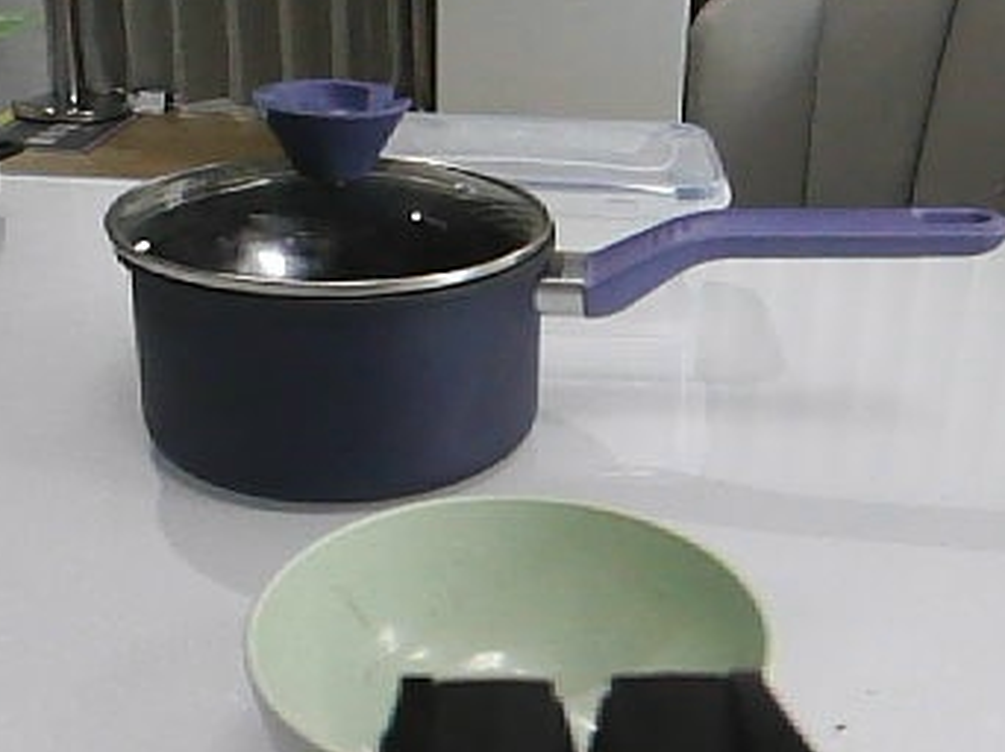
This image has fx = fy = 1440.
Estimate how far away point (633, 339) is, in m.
0.706
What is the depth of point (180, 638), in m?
0.461
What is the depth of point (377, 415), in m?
0.526
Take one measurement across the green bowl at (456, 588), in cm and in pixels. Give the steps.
Actual size ≈ 13.3 cm
Opposite edges: (255, 685), (733, 574)
Size in pixels = √((733 − 255)² + (685 − 574)²) = 491 px
